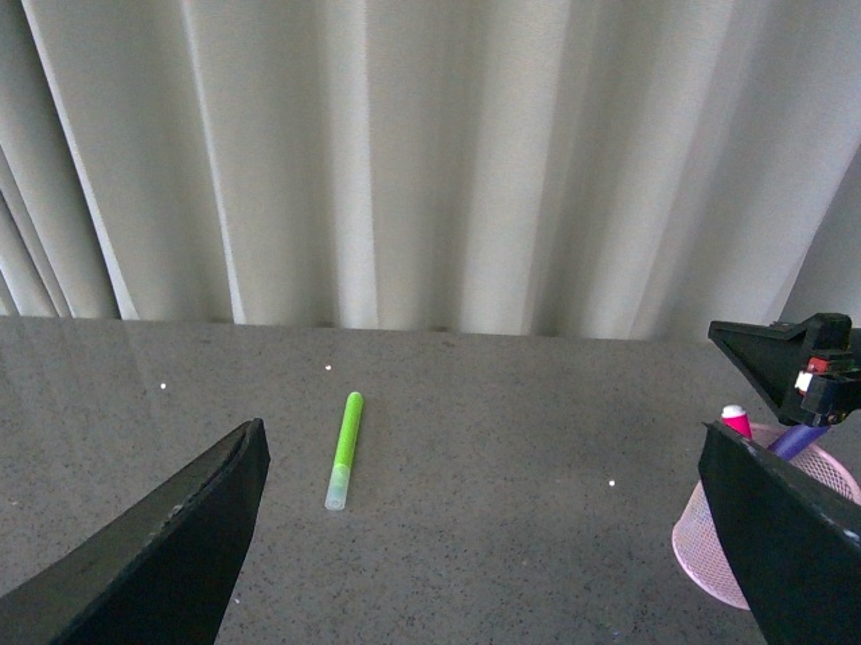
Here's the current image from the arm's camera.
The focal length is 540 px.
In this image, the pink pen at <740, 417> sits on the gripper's right.
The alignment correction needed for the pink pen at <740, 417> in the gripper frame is 6.9 in to the right and 5.2 in down.
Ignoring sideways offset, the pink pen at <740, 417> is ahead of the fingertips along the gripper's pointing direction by 6.7 in.
